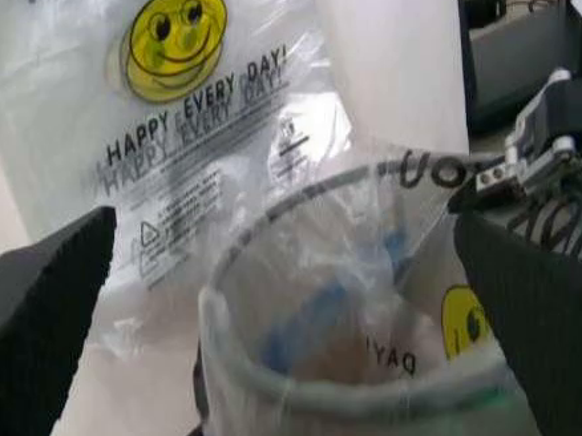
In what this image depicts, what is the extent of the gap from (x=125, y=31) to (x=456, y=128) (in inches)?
22.71

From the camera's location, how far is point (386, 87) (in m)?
0.642

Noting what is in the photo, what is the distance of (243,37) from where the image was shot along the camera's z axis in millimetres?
454

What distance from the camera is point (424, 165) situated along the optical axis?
358 mm

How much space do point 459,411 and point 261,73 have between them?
0.342 m

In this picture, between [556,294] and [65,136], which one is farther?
[65,136]

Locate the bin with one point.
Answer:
[355, 366]

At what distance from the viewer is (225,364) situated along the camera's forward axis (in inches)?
9.36

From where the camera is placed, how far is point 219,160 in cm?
44.6

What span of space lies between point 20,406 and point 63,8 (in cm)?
33.5

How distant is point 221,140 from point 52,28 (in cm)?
17.5

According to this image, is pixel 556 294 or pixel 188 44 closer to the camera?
pixel 556 294

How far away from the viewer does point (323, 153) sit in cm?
49.6

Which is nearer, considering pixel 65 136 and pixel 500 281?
pixel 500 281

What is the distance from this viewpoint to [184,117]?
0.421 meters

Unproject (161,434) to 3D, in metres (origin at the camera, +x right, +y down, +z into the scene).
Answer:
(-0.154, 0.192, 0.498)

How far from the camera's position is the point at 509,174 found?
0.300 m

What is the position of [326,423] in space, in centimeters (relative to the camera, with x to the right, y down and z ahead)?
(1.6, 7.4, 20.8)
